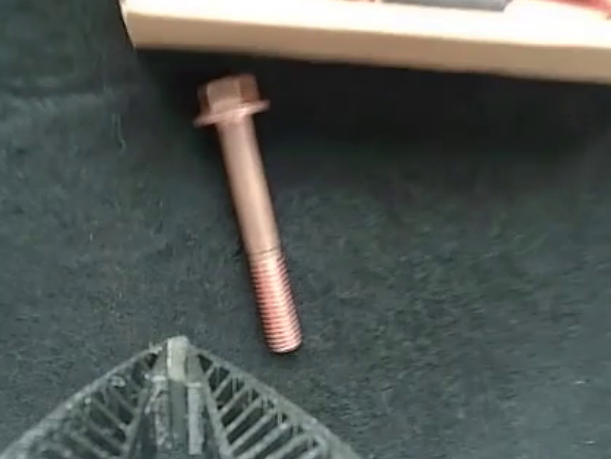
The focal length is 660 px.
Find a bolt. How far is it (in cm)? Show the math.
Position in the image: (249, 212)
Opposite edges: (226, 78), (264, 341)
Size in the image = sqrt((264 - 226)**2 + (341 - 78)**2) = 266 px
Physical size ~ 7.0 cm
Distance from the camera = focal length * physical size / size in the image = 660 * 7.0 / 266 = 17.4 cm
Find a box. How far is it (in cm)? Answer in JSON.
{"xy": [402, 38], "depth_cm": 14.3}
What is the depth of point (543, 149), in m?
0.181
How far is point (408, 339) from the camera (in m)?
0.183
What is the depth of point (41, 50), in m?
0.173
